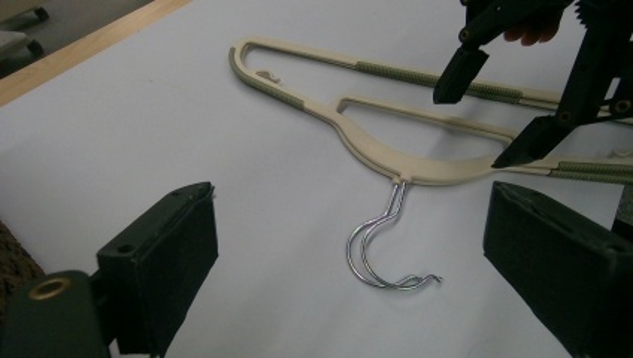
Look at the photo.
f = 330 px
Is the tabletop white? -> Yes, the tabletop is white.
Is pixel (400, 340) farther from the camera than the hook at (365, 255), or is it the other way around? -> hook at (365, 255)
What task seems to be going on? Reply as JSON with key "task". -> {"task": "handling clothes hangers with robot grippers"}
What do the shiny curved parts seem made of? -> Metal wire
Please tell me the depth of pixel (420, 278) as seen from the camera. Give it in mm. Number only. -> 200
